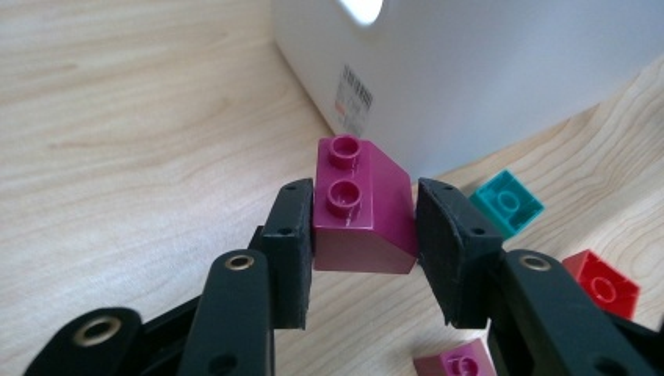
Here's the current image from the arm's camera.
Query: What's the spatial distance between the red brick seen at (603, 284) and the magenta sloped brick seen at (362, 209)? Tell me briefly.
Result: 168 millimeters
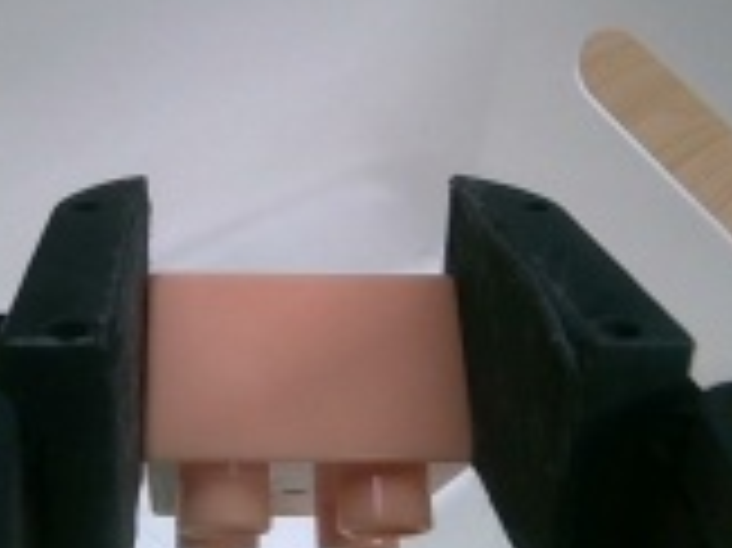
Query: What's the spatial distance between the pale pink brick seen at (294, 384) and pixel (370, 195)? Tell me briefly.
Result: 263 millimeters
